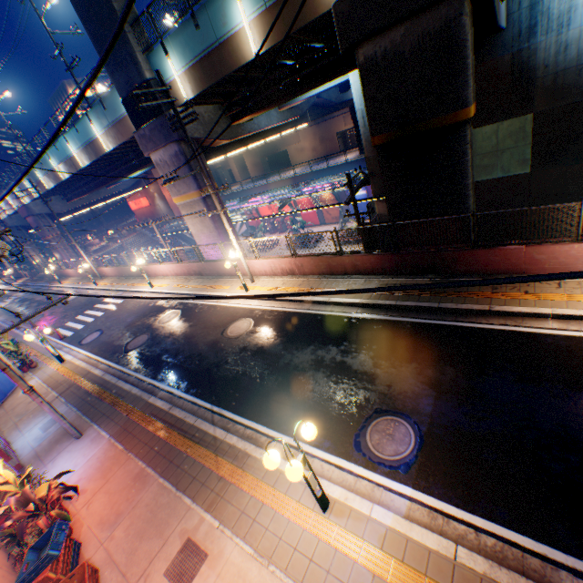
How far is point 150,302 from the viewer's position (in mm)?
19516

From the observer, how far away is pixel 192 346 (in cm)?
1291

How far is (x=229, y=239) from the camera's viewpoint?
19.5 metres

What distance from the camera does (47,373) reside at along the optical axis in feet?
49.0

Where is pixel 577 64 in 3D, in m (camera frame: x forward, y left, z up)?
(13.51, -13.23, 10.53)

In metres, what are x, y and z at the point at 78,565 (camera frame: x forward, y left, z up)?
(5.90, 4.31, -5.54)

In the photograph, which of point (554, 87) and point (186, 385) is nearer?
point (186, 385)

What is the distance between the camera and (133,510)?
697cm

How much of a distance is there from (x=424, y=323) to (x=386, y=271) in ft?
10.8

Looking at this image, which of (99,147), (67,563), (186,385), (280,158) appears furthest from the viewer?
(280,158)

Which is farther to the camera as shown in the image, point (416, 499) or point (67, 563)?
point (67, 563)

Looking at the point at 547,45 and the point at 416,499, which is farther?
the point at 547,45

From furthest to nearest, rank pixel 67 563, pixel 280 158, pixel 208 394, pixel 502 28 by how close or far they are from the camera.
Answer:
pixel 280 158 > pixel 502 28 > pixel 208 394 > pixel 67 563

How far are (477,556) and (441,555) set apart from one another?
0.52m

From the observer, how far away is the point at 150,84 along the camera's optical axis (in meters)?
15.2

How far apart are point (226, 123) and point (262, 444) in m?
18.4

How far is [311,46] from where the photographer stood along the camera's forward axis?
14.0 meters

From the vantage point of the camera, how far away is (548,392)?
634 centimetres

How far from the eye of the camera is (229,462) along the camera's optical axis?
7203 mm

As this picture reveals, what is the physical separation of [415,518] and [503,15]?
18.8 metres

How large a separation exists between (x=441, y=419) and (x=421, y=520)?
2.13m

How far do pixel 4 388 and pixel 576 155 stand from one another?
31.0 m

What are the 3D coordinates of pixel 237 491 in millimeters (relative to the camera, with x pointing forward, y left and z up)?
(6527, 1214, -4477)
